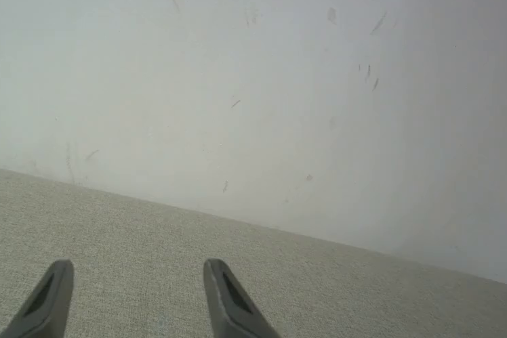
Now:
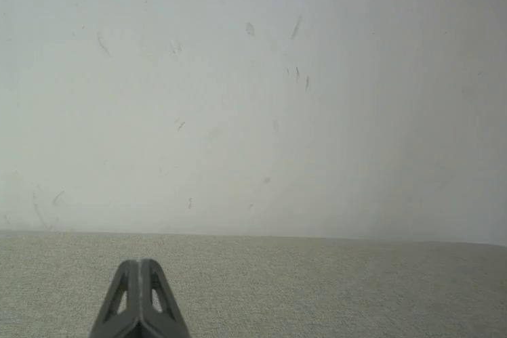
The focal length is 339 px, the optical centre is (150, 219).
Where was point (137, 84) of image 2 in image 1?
[199, 50]
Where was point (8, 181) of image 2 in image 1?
[44, 128]
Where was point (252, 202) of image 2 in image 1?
[286, 198]
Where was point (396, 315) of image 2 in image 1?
[432, 335]
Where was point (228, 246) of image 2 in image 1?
[264, 235]
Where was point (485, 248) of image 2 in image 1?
out of view
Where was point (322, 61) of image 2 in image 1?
[394, 66]
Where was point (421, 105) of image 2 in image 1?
[481, 132]
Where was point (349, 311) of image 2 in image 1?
[386, 322]
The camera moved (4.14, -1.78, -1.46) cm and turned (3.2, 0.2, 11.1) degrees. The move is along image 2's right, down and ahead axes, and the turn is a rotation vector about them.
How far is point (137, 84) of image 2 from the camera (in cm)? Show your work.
Match in image 1: (199, 50)
Lens distortion: small
With the camera's turn undone = (199, 50) rotated by (-3.2, -0.2, -11.1) degrees = (166, 67)
Shift in x = 166 - 137 = 29 px
Pixels from centre = 166 - 150 = 16 px
Depth = (focal length · move right - pixels from centre · move ahead) / shift = (339 · 4.14 - 16 · (-1.46)) / 29 = (1403.46 - (-23.36)) / 29 = 1426.82 / 29 = 49.2 cm
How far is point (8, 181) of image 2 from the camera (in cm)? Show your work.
Match in image 1: (44, 128)
Lens distortion: small
With the camera's turn undone = (44, 128) rotated by (-3.2, -0.2, -11.1) degrees = (30, 170)
Shift in x = 30 - 8 = 22 px
Pixels from centre = 30 - 150 = -120 px
Depth = (focal length · move right - pixels from centre · move ahead) / shift = (339 · 4.14 - (-120) · (-1.46)) / 22 = (1403.46 - 175.2) / 22 = 1228.26 / 22 = 55.8 cm
